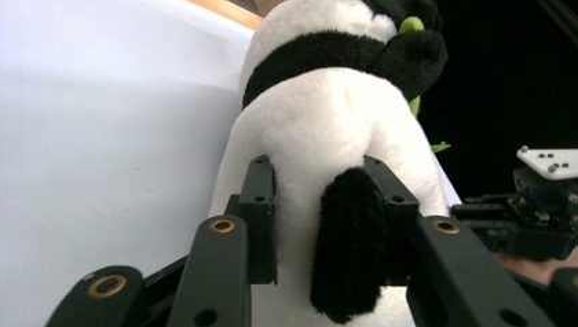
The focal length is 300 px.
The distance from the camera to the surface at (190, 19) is 26.7 centimetres.
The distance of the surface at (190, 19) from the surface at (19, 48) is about 14.1 centimetres.
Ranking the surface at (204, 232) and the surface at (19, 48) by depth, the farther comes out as the surface at (19, 48).
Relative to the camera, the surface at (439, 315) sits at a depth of 6.3 centimetres.
